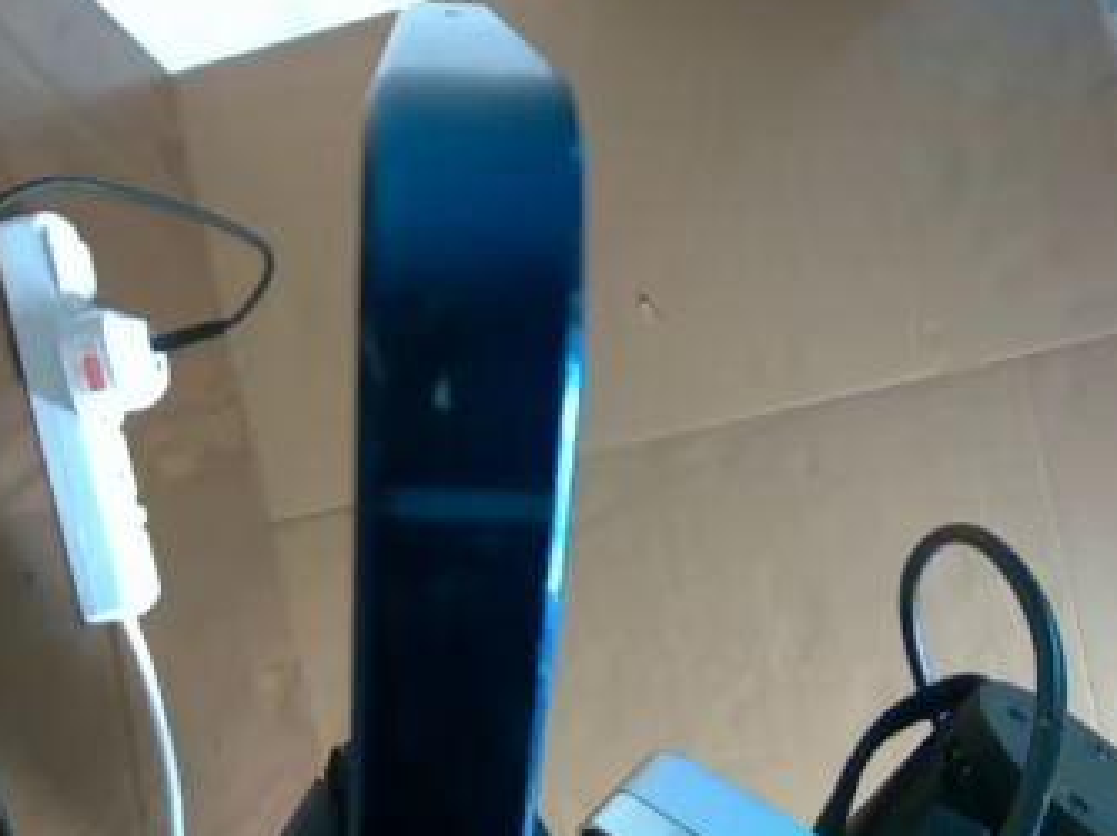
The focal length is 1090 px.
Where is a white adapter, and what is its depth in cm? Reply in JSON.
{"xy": [95, 369], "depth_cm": 52.5}
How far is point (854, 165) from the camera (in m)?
0.883
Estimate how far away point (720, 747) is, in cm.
93.8
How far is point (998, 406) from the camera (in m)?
0.885
